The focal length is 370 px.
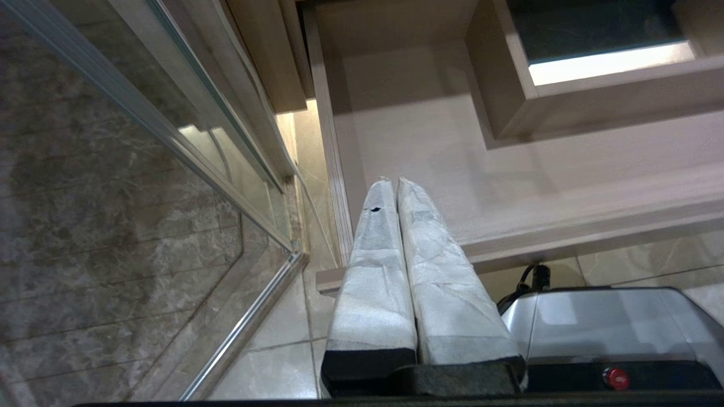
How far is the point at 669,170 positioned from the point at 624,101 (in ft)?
0.490

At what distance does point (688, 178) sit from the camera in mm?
561

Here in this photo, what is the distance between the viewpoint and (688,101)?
1.848ft

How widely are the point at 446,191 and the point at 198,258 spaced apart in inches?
19.40

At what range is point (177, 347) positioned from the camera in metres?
0.665

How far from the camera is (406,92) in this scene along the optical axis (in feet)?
1.940

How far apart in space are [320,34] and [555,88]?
0.334 metres

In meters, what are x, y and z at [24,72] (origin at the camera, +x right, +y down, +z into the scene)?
(-0.758, -0.312, 0.848)

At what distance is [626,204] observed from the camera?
549 millimetres

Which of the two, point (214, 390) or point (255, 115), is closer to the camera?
point (255, 115)

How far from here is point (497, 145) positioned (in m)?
0.570

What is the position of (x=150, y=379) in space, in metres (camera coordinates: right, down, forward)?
(-0.365, 0.305, 0.650)

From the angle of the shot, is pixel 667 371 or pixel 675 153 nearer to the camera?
pixel 667 371

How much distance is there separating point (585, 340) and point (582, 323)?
0.88 inches

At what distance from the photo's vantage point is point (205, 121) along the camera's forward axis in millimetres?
393

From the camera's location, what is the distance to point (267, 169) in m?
0.629

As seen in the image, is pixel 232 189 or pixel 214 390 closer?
pixel 232 189

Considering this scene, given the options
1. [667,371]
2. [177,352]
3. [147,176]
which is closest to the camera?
[667,371]

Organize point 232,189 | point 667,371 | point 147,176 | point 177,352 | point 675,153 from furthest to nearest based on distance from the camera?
point 147,176 → point 177,352 → point 675,153 → point 667,371 → point 232,189

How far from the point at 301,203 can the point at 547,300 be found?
480mm

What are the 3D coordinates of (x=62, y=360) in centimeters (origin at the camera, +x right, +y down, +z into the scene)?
(-52.7, 27.6, 66.2)

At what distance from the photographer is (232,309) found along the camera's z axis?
2.224 feet

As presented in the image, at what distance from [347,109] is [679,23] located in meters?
0.613
